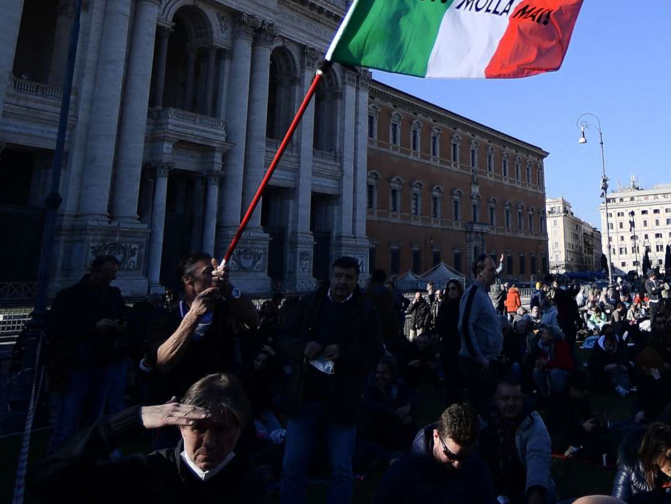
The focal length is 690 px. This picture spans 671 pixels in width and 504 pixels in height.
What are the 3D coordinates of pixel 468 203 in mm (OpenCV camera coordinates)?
(9474, -3401, 47595)

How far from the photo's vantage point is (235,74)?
27.1 m

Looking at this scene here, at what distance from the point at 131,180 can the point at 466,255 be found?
88.0 ft

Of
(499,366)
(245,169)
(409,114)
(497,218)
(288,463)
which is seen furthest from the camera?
(497,218)

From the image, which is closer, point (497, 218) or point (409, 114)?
point (409, 114)

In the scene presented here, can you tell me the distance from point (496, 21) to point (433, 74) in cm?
68

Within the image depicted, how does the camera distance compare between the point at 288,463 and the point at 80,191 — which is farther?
the point at 80,191

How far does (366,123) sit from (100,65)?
14.3 m

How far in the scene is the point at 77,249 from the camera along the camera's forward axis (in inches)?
891

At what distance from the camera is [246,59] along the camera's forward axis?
89.4 feet

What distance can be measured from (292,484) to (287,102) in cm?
2667

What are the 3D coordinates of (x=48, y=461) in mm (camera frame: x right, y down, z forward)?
(-932, 686, 2694)

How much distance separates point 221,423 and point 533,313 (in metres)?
15.6

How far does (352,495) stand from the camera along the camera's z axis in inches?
263

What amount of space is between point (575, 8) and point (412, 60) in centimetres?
165

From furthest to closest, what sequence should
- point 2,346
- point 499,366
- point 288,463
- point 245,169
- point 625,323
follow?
1. point 245,169
2. point 2,346
3. point 625,323
4. point 499,366
5. point 288,463

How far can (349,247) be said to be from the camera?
3199 centimetres

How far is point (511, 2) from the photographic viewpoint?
4.79 m

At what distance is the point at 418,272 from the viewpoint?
4300cm

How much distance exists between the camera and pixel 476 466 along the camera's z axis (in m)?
3.66

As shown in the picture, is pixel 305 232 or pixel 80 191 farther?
pixel 305 232

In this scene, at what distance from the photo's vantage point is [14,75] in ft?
78.7

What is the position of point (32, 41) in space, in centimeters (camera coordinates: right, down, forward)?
(-1088, -788, 2712)
